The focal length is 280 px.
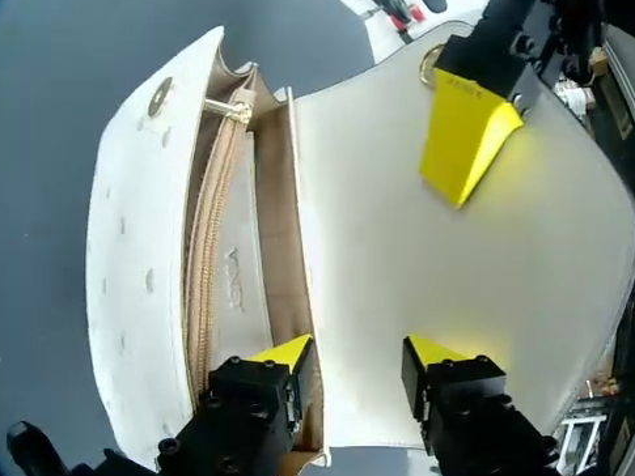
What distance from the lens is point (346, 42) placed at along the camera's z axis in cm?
43.5

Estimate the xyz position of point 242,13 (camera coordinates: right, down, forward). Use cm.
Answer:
(-11.5, -29.6, 27.3)

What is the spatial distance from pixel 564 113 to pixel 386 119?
7.4cm

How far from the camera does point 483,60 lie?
5.6 centimetres

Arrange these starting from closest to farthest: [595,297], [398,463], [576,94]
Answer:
[595,297] < [398,463] < [576,94]

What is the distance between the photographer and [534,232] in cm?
7.0

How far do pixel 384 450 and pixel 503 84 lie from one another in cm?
51.4

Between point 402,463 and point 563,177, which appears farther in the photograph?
point 402,463

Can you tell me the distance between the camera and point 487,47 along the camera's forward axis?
5.4cm

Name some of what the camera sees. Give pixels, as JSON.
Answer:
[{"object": "zipped pocket", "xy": [203, 276]}]

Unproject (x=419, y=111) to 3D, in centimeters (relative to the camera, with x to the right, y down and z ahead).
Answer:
(3.9, -5.1, 9.7)

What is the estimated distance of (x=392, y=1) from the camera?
101.1cm

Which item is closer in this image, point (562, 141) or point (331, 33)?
point (562, 141)

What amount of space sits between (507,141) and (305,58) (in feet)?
1.231

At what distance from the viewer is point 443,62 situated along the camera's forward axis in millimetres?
64

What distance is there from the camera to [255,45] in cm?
28.9

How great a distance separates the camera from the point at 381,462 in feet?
1.157

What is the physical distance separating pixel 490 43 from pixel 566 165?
0.044 metres
